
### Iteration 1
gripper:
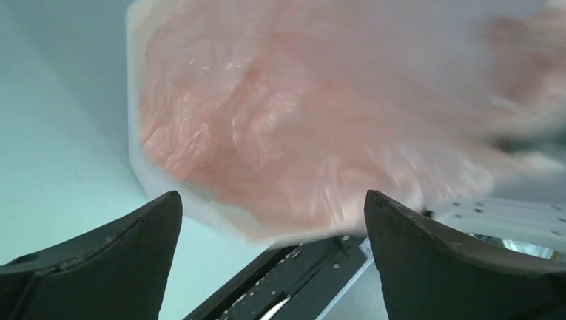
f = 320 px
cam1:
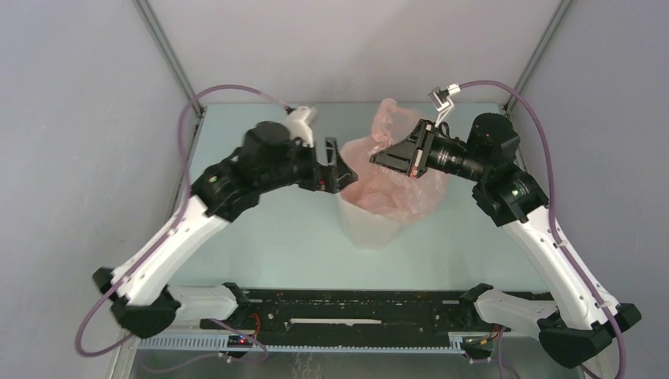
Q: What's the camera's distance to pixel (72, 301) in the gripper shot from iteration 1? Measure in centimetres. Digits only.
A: 6.8

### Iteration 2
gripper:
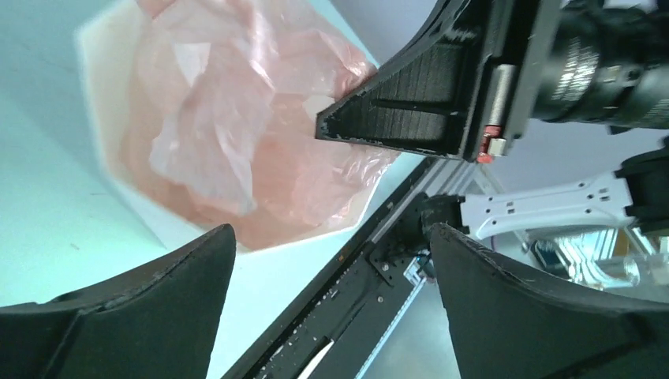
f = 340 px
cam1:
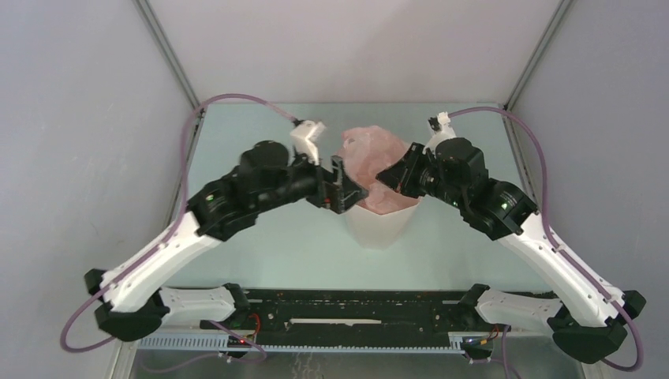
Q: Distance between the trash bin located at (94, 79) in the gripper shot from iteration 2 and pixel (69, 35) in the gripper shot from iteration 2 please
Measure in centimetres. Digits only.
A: 37.9
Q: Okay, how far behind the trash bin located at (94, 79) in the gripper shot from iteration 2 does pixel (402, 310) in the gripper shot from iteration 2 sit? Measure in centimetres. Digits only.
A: 39.5
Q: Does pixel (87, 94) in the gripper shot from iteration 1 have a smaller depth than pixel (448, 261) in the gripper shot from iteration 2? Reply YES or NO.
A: NO
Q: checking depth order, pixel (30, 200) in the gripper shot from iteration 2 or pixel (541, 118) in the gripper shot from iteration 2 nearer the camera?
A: pixel (541, 118) in the gripper shot from iteration 2
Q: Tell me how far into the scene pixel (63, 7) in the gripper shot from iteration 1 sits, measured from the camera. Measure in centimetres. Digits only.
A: 42.0
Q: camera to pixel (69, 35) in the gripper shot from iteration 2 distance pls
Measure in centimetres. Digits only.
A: 45.7
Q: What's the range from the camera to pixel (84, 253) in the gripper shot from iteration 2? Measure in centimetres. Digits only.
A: 39.7
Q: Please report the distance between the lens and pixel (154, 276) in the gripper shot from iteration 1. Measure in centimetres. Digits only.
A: 11.3
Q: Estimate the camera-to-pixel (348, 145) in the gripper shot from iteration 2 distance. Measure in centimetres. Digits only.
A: 20.6
